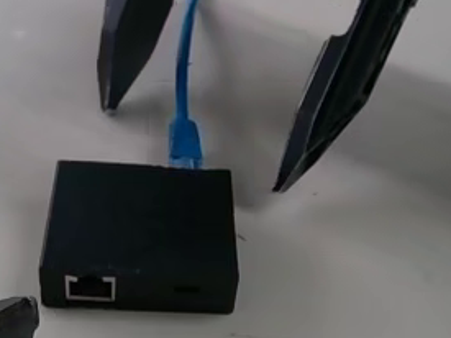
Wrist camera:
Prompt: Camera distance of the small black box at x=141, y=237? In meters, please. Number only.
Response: 0.183

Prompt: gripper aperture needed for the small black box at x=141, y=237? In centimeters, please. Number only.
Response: 5.3

